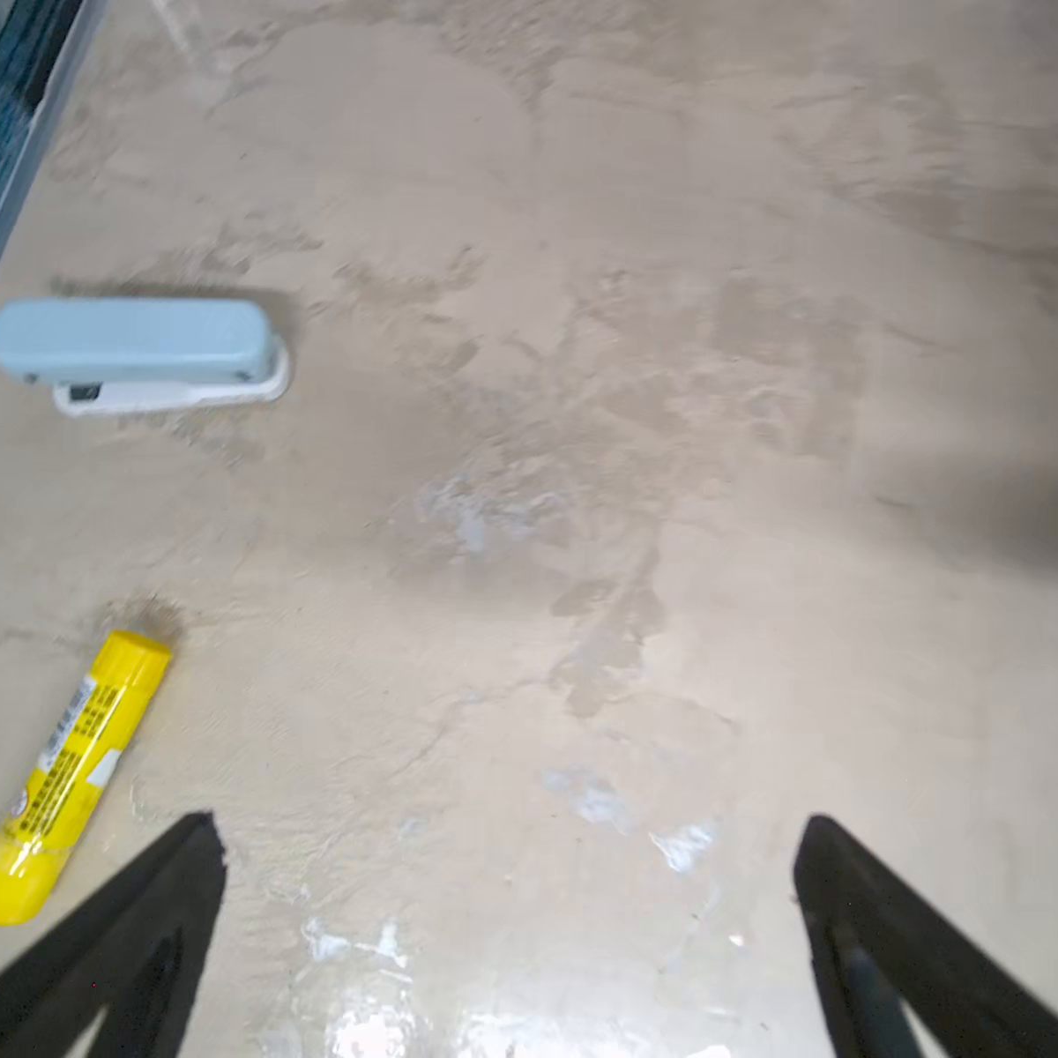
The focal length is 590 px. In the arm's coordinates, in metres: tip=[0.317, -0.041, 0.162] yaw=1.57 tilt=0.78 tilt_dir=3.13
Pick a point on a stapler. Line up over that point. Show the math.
Stapler: pixel (134, 353)
Going straight down, the gripper lands at: (511, 770)
Error right in the picture ≈ -0.154 m
Error up in the picture ≈ 0.152 m
Picture right, in the arm's axes = (cos(yaw), sin(yaw)) = (cos(1.57), sin(1.57)) = (0.001, 1.000)
Picture up, in the arm's axes = (-sin(yaw), cos(yaw)) = (-1.000, 0.001)
Move = error right × picture right + error up × picture up = -0.154 × (0.001, 1.000) + 0.152 × (-1.000, 0.001) = (-0.152, -0.154) m
New position = tip + move = (0.317, -0.041) + (-0.152, -0.154) = (0.165, -0.195) m
Length of the move = √((-0.152)² + (-0.154)²) = 0.216 m
Already lined up (within 0.02 m)? 0.216 ≥ 0.02, so no
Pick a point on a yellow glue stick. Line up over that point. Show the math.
Yellow glue stick: pixel (70, 779)
Going straight down, the gripper lands at: (511, 770)
Error right in the picture ≈ -0.166 m
Error up in the picture ≈ -0.002 m
Picture right, in the arm's axes = (cos(yaw), sin(yaw)) = (cos(1.57), sin(1.57)) = (0.001, 1.000)
Picture up, in the arm's axes = (-sin(yaw), cos(yaw)) = (-1.000, 0.001)
Move = error right × picture right + error up × picture up = -0.166 × (0.001, 1.000) + (-0.002) × (-1.000, 0.001) = (0.002, -0.166) m
New position = tip + move = (0.317, -0.041) + (0.002, -0.166) = (0.319, -0.207) m
Length of the move = √(0.002² + (-0.166)²) = 0.166 m
Already lined up (within 0.02 m)? 0.166 ≥ 0.02, so no
